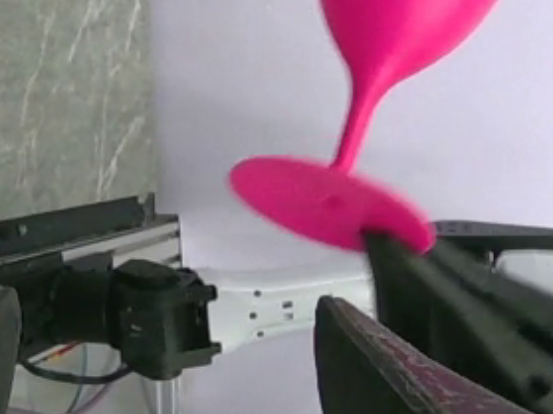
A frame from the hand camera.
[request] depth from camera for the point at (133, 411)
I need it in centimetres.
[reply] 90.5 centimeters
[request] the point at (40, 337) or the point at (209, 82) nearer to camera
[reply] the point at (40, 337)
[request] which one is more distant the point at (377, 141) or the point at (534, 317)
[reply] the point at (377, 141)
